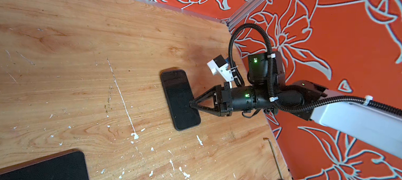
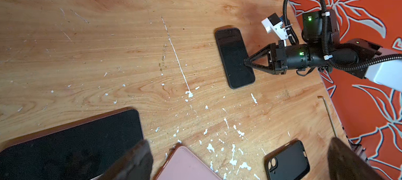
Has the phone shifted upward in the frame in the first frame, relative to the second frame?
no
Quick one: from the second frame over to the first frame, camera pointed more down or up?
up
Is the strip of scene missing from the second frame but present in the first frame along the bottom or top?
top
